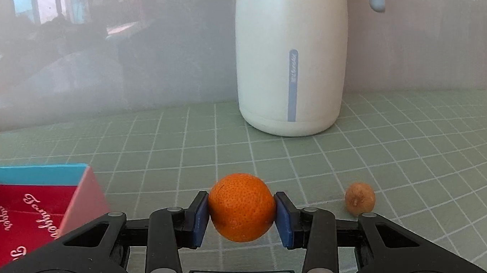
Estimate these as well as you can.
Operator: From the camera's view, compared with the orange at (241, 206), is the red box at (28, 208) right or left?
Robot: left
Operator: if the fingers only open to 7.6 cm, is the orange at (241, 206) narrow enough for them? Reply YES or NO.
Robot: YES
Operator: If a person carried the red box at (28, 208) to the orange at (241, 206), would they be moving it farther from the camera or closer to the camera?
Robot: closer
